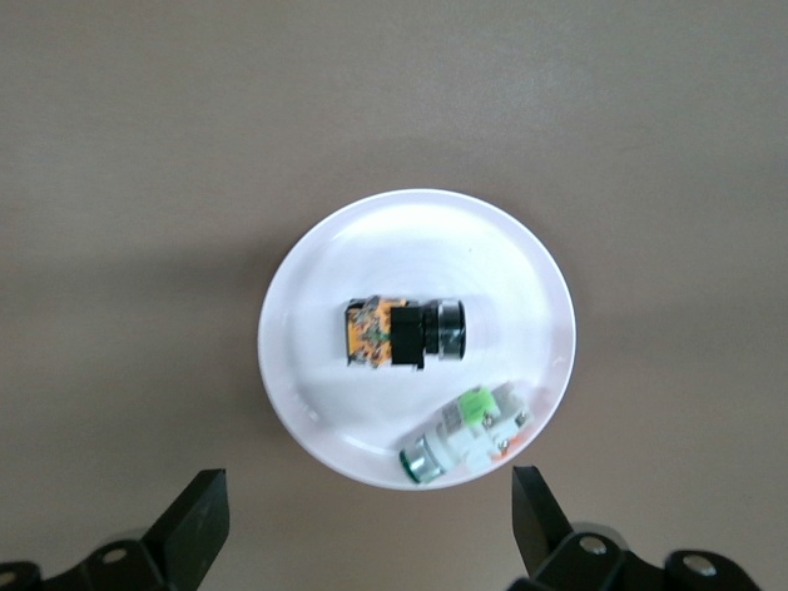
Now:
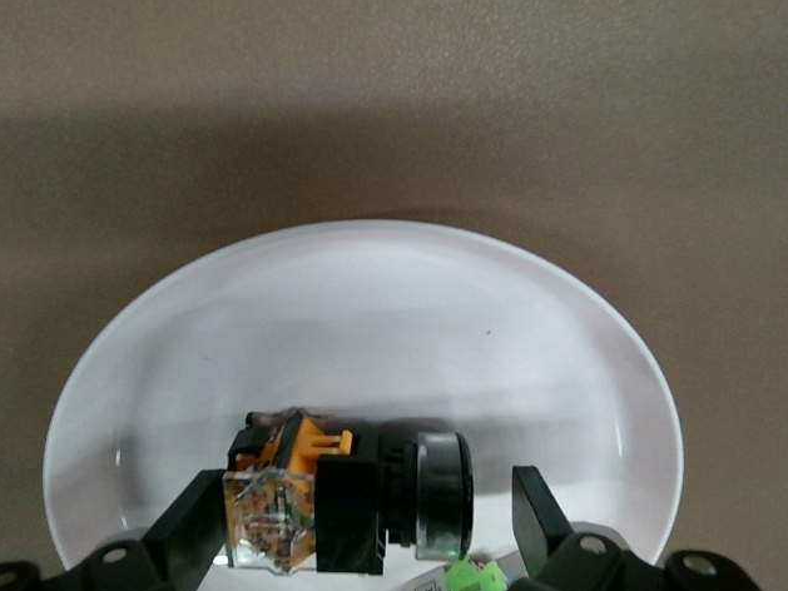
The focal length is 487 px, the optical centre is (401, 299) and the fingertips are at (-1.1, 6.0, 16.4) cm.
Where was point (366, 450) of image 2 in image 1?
[413, 304]
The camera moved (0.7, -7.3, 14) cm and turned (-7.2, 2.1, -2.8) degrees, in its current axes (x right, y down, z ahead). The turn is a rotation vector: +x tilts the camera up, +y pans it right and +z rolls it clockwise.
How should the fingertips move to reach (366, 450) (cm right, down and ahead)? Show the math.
In image 1: (413, 304)
Lens distortion: small
Corrected for the turn = (413, 304) rotated by (7.2, -2.1, 2.8) degrees = (396, 243)
Disparity in y = 243 − 450 = -207 px
Pixels from centre = 243 − 299 = -56 px
Depth = (focal length × move down − pixels from centre × move ahead) ÷ disparity = (487 × (-7.3) − (-56) × 14) ÷ (-207) = (-3555.1 − (-784)) ÷ (-207) = -2771.1 ÷ (-207) = 13.4 cm
Right of the camera = (x − centre x) × depth ÷ focal length = (366 − 401) × 13.4 ÷ 487 = -1.0 cm
Down from the camera = (y − centre y) × depth ÷ focal length = (450 − 299) × 13.4 ÷ 487 = 4.2 cm
Offset = (right, down, depth) − fingertips = (-1.0, 4.2, 13.4) − (-1.1, 6.0, 16.4) = (0.1, -1.8, -3.0) cm
Is that point where the fingertips would close? no
